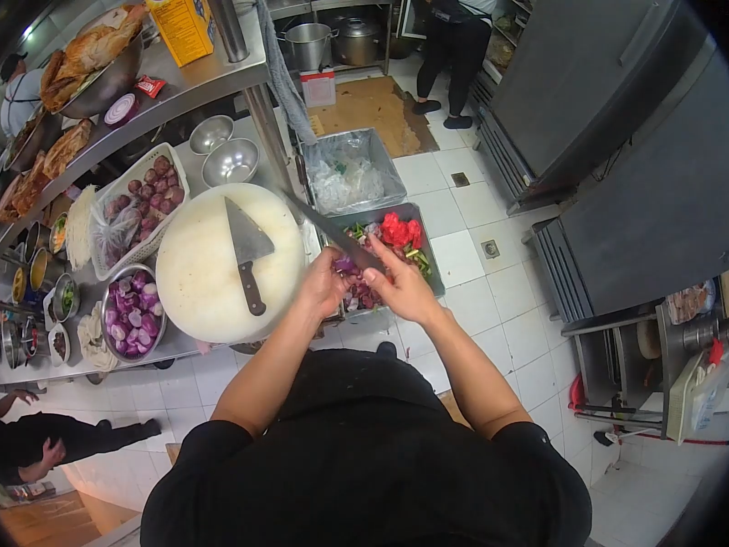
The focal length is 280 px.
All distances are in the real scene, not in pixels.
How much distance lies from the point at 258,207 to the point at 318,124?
1.468m

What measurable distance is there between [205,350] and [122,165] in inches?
66.59

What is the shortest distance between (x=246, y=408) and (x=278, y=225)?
36.6 cm

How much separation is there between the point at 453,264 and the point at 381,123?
1132mm

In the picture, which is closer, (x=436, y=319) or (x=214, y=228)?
(x=436, y=319)

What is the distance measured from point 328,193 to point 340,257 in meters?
0.701

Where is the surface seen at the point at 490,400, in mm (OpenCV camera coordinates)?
(194, 193, 367)

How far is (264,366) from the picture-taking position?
386 millimetres

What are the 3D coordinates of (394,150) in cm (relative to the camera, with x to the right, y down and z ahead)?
(21.0, -81.6, 174.0)

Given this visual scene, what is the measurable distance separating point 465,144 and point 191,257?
190.3 cm

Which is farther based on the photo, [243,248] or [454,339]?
[243,248]

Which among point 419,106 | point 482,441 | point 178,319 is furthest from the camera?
point 419,106

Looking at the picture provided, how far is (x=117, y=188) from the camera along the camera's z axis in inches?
23.15

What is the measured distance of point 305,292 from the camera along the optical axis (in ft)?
1.460

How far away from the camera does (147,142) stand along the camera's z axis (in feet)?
3.787

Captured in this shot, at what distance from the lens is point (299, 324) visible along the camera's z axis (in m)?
0.434

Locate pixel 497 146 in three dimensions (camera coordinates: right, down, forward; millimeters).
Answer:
(811, -752, 1426)

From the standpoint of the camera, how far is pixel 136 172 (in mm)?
610

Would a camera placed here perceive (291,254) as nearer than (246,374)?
No

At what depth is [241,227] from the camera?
0.555m

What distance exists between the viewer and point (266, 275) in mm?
537

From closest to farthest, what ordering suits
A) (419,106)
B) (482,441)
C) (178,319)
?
(482,441)
(178,319)
(419,106)

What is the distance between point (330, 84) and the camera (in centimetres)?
160.3
